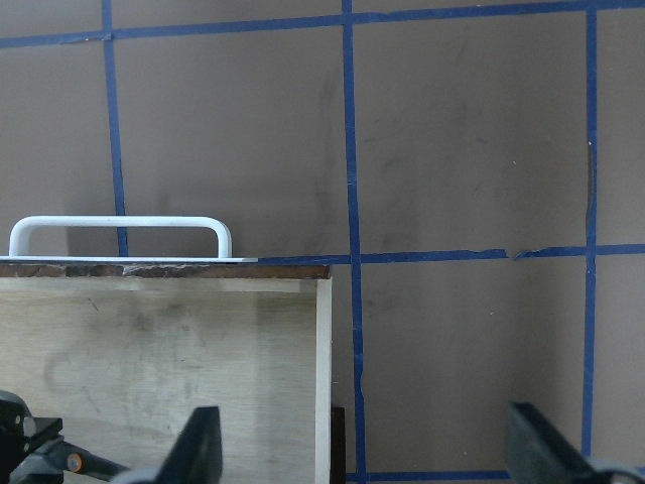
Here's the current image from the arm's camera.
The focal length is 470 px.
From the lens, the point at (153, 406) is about 15.0 in away.
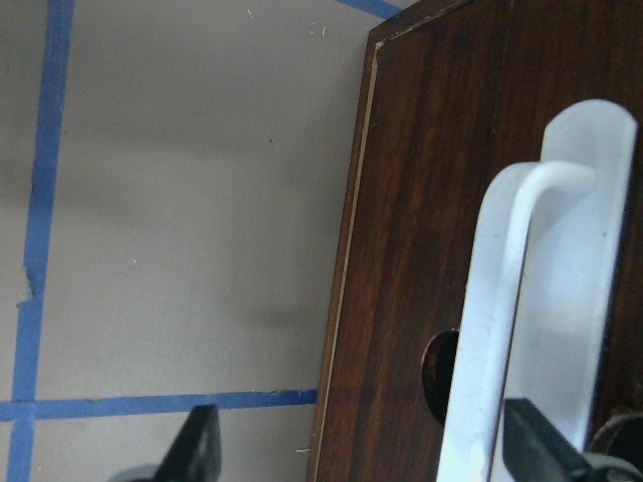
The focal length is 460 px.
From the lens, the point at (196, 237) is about 10.0 in away.
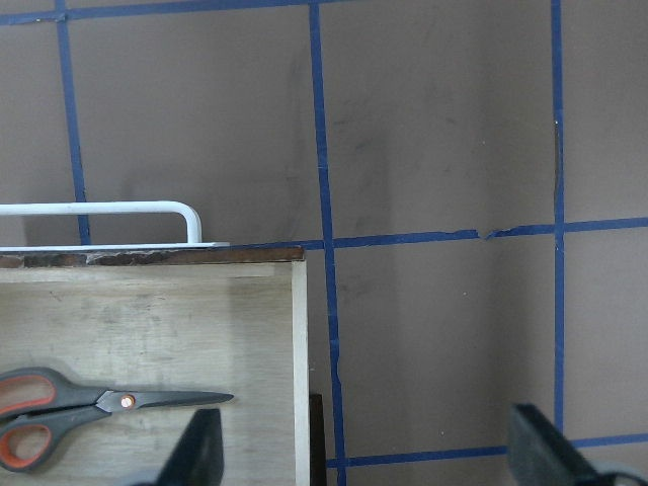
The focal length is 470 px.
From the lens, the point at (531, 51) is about 18.3 in away.
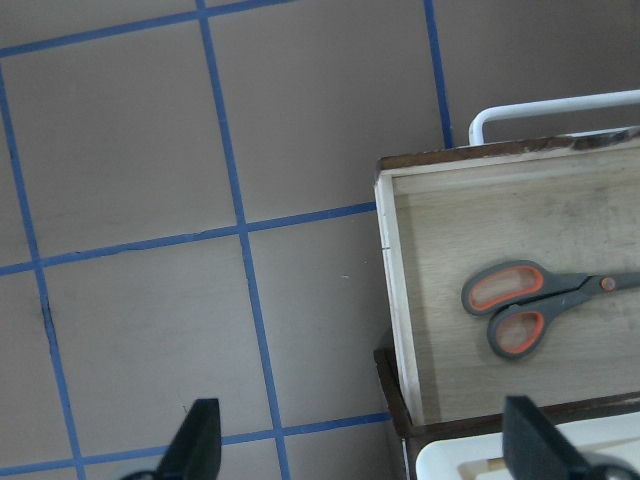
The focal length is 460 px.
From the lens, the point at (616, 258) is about 15.5 in away.
